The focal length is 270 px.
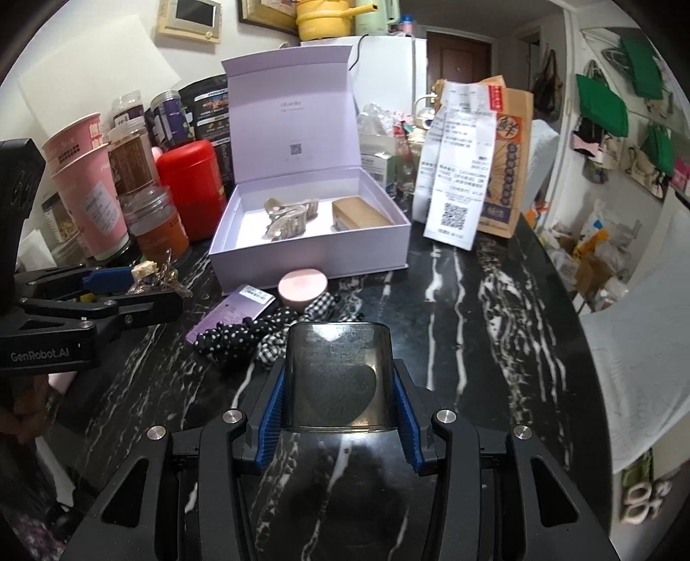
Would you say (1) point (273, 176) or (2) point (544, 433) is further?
(1) point (273, 176)

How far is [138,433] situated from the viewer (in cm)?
16.4

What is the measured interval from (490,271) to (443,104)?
0.785 feet

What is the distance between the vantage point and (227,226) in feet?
1.094

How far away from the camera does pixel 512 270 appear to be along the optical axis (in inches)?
11.92

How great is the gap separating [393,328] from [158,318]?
0.197m

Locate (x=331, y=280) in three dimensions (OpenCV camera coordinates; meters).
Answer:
(-0.010, -0.016, 0.301)

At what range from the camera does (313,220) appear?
0.398 metres

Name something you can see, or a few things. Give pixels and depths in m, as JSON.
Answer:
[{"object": "smoky translucent curved clip", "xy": [341, 376], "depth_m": 0.097}, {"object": "open lilac gift box", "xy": [311, 255], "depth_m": 0.276}]

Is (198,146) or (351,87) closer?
(198,146)

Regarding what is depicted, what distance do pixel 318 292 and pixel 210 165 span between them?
0.268 meters

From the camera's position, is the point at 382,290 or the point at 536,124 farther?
the point at 536,124

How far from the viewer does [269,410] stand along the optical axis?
0.271ft

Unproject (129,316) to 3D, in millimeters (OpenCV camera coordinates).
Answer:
(-107, 11, 103)

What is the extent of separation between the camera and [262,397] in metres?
0.087

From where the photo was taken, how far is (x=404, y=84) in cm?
77.8

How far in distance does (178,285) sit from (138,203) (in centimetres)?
23.0

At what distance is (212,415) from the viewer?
18.6cm
